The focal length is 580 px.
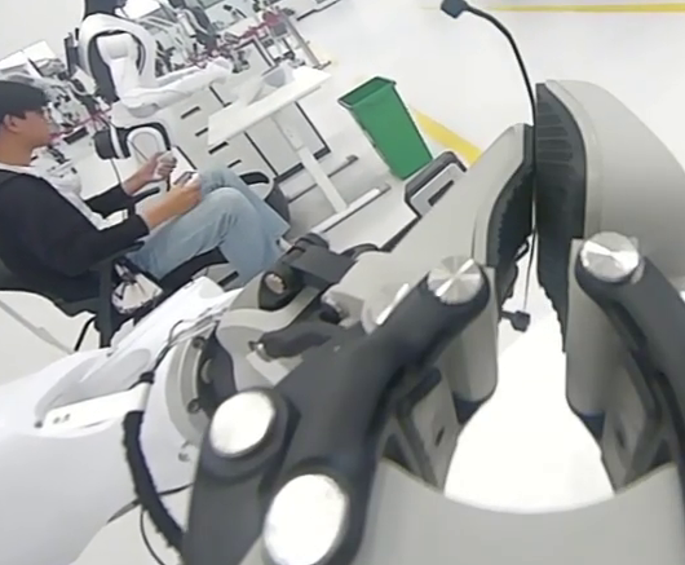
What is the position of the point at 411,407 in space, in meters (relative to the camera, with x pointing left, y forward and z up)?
(-0.011, 0.089, -0.017)

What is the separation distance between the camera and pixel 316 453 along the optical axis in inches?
3.12

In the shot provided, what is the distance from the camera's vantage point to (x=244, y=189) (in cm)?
246.9

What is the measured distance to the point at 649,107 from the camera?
2034 millimetres

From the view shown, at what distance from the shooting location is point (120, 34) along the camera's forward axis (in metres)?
2.576

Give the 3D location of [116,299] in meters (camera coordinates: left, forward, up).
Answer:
(0.677, 2.279, -0.006)

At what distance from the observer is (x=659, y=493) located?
2.58 inches

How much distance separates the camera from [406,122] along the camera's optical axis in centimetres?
265.4

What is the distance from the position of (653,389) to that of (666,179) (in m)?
0.046

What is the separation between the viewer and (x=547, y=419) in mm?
509

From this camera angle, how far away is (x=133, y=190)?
2.505 meters

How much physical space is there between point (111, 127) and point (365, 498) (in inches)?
117.09

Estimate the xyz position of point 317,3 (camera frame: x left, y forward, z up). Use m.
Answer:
(0.326, 5.953, 2.919)

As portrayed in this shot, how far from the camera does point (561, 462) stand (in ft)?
1.556
